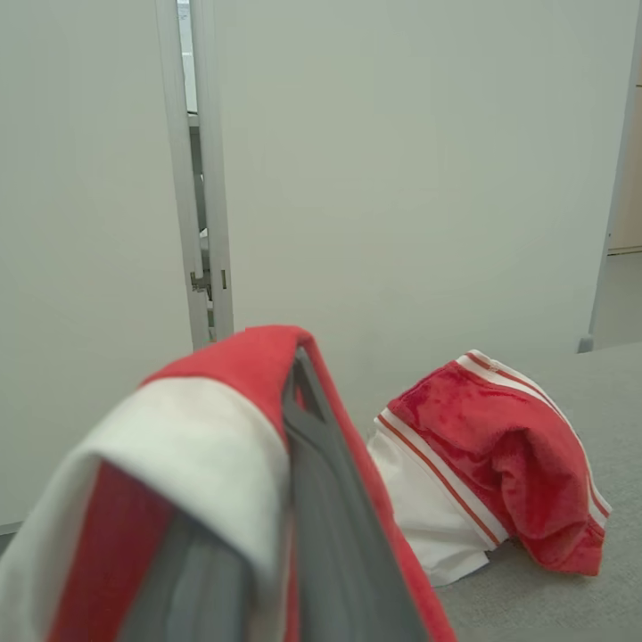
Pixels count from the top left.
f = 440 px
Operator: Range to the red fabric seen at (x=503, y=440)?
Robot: Roughly 27.3 cm from the viewpoint.
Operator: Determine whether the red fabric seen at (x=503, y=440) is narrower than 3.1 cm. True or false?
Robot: False.
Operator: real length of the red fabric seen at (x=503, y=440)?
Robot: I make the red fabric seen at (x=503, y=440) about 15.8 cm.
